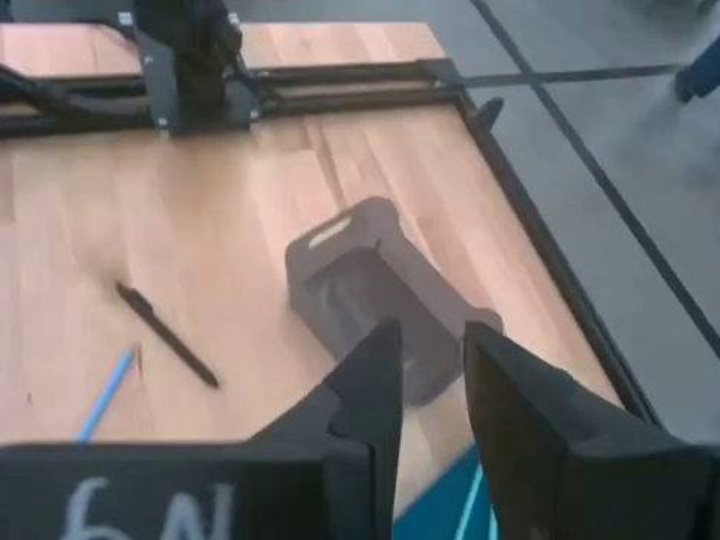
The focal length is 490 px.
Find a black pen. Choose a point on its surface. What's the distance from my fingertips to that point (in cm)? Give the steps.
Where the fingertips would meet: at (437, 350), depth ≈ 10.9 cm
Black pen: at (128, 293), depth ≈ 47.8 cm
Ahead = object depth − fingertip depth = 47.8 − 10.9 = 36.9 cm
Right of the fingertips ≈ -26.8 cm
Down from the fingertips ≈ 0.7 cm
Straight-line distance = √(ahead² + right² + down²) = √(36.9² + (-26.8)² + 0.7²) = 45.6 cm
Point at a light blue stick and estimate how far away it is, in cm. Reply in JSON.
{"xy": [128, 354], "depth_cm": 45.2}
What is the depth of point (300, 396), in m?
0.475
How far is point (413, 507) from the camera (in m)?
0.447
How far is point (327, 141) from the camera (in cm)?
65.3
